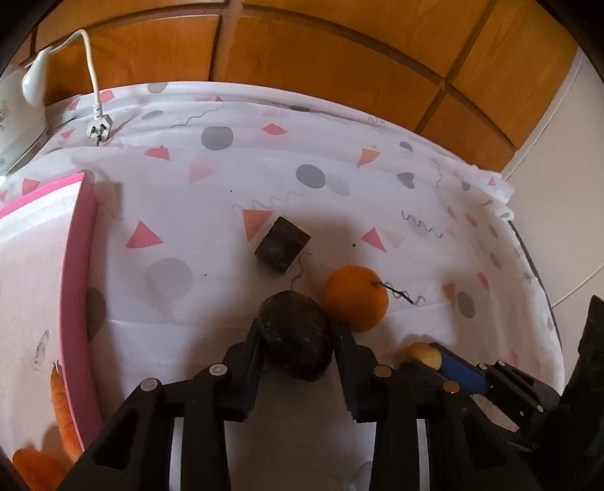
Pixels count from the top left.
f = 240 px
What's the difference between how far pixel 288,199 is and how far pixel 157,345 is from the camera, in millimeters? No need to be exact. Number only.
102
Which one is less deep in the scene, pixel 325,206 or pixel 200,251?
pixel 200,251
At what distance from the camera does pixel 185,160 appear, in millimeters? No need to be exact. Number only.
185
Estimate the distance that separates pixel 200,251 and pixel 288,199. Measure in millimeters. No need to be exact. Number only.
89
What's the camera depth reading for pixel 434,246, in millimeters? No need to be exact. Number only.
230
Give the depth of pixel 120,198 relative to the camera. Measure in millimeters. No need to be exact. Number only.
141
How distant is pixel 434,246 from pixel 157,345, in millimeters? No need to be exact. Number only.
265
Roughly how far is pixel 185,160 from pixel 325,206 in the actual scene, in millimeters? No need to be exact. Number only.
136
